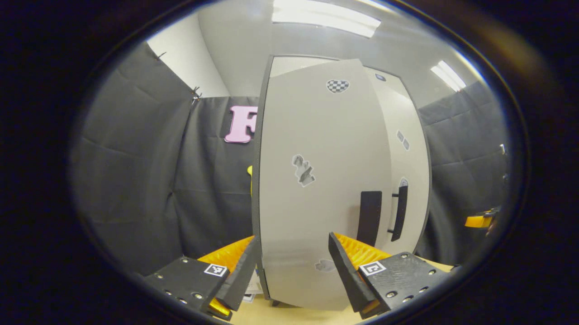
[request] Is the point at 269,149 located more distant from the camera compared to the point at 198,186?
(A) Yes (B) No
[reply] B
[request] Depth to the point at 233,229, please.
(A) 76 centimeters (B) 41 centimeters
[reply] A
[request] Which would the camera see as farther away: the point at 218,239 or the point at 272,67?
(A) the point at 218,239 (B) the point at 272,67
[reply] A
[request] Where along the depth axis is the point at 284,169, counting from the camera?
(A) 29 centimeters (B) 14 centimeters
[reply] A
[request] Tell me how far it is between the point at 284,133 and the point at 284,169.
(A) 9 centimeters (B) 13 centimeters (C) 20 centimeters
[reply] A
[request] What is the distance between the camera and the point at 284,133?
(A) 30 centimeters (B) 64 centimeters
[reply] A
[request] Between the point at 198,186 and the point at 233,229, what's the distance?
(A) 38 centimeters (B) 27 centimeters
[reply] A
